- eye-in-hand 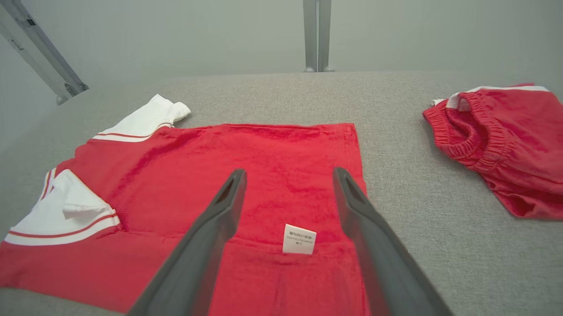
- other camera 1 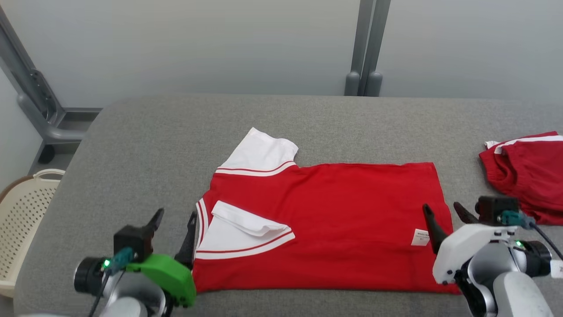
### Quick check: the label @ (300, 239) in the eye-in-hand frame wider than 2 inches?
no

